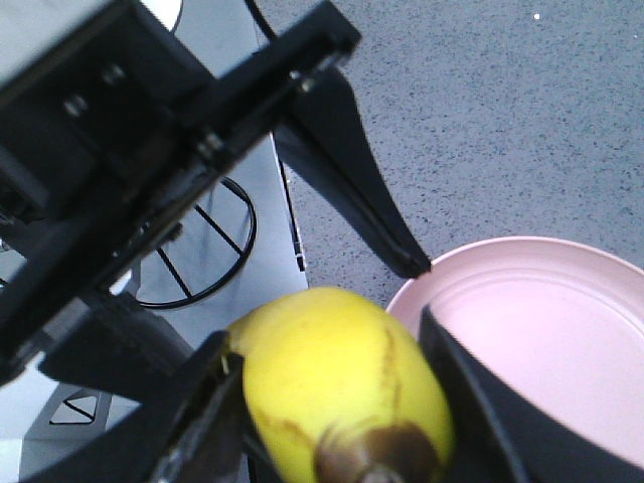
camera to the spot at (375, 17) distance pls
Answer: 51.6 cm
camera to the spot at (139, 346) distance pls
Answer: 15.0 cm
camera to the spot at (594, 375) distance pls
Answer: 29.5 cm
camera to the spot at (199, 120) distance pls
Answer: 13.9 cm
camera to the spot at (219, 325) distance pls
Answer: 132.0 cm
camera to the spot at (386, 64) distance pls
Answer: 47.5 cm
